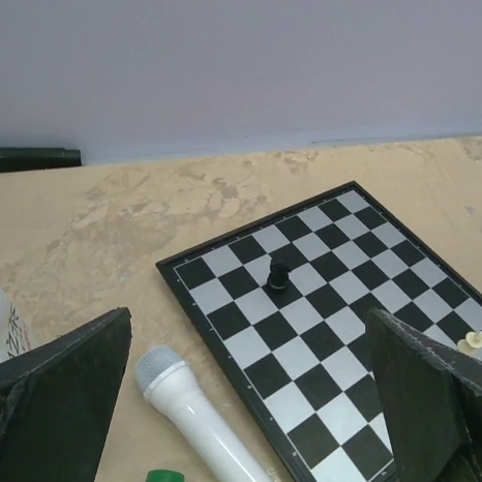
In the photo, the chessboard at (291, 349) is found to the right of the gripper.
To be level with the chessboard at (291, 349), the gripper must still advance 11.8 cm.
